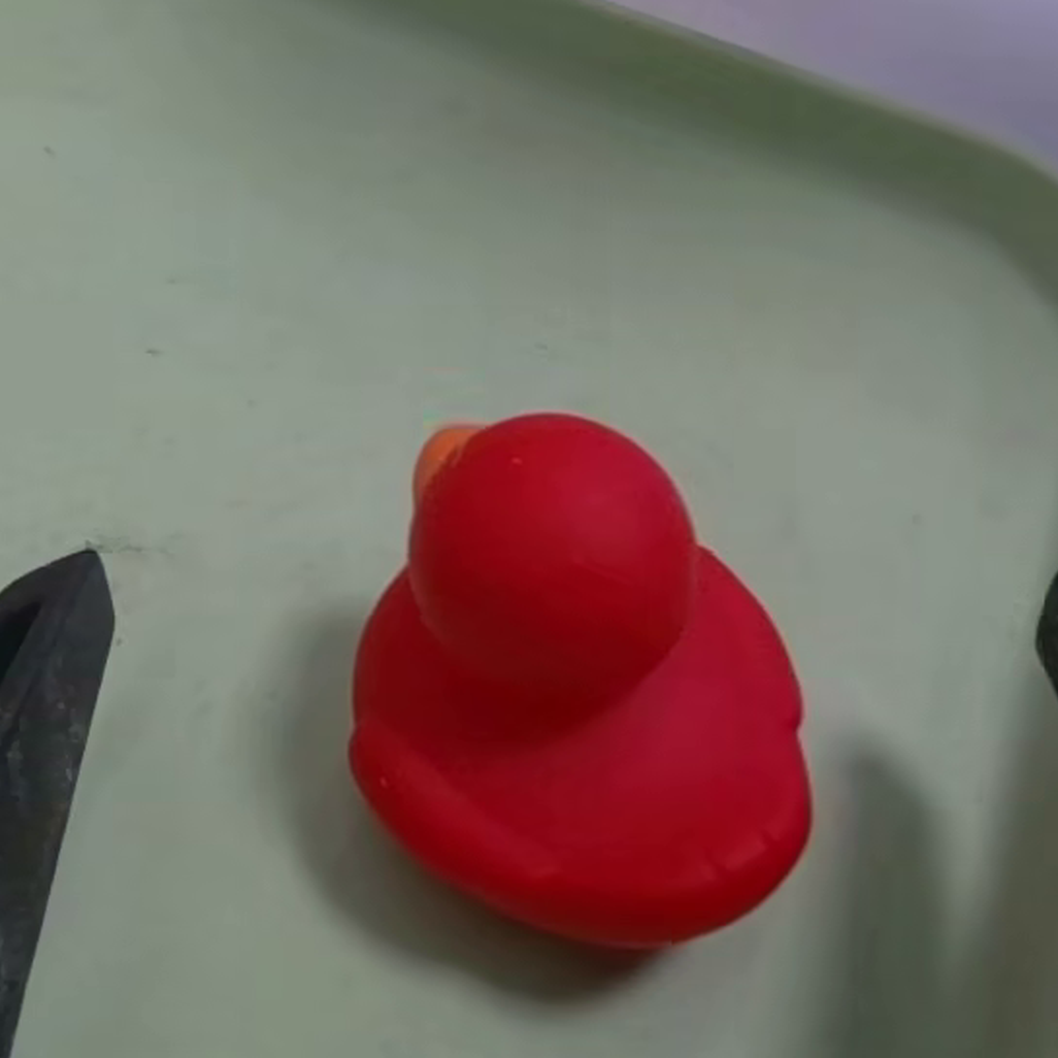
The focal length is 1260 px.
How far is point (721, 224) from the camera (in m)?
0.183
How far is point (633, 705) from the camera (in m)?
0.118
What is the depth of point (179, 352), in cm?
16.3
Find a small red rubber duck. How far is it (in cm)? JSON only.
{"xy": [575, 754], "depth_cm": 11.6}
